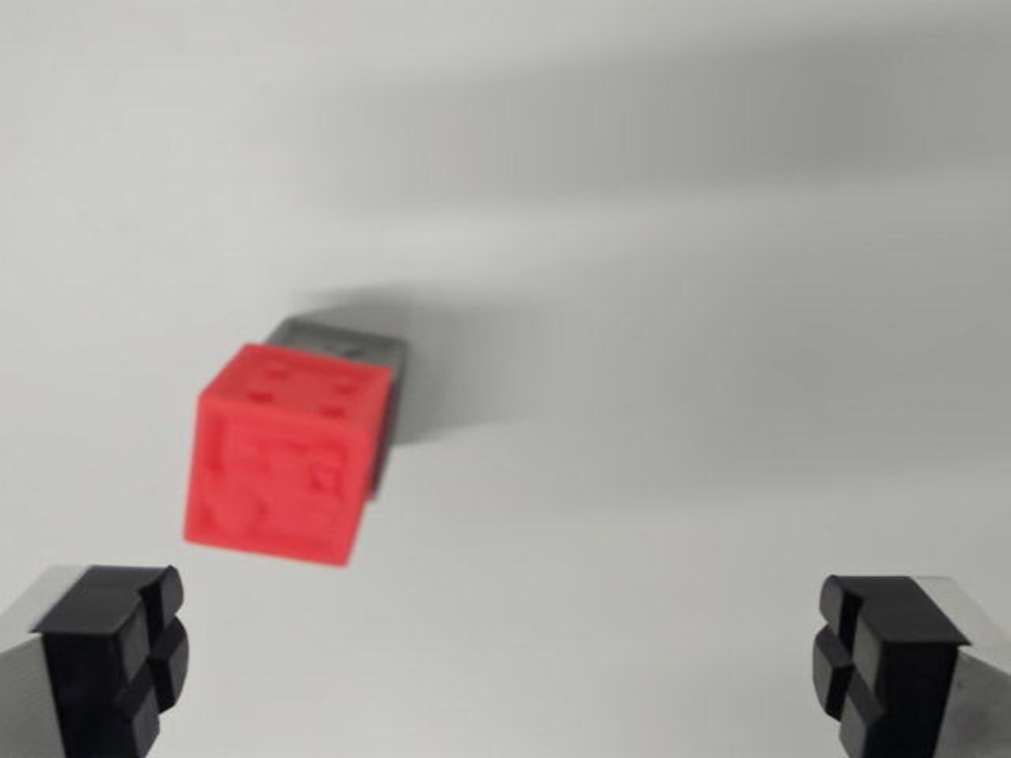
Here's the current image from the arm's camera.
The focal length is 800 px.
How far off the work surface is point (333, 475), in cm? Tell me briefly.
Its height is 10.6 cm.
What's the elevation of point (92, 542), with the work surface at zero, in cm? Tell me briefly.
It's 0.0 cm up.
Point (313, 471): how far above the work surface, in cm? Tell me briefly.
It's 10.5 cm up.
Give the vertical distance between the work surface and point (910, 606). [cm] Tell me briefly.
It's 26.3 cm up.
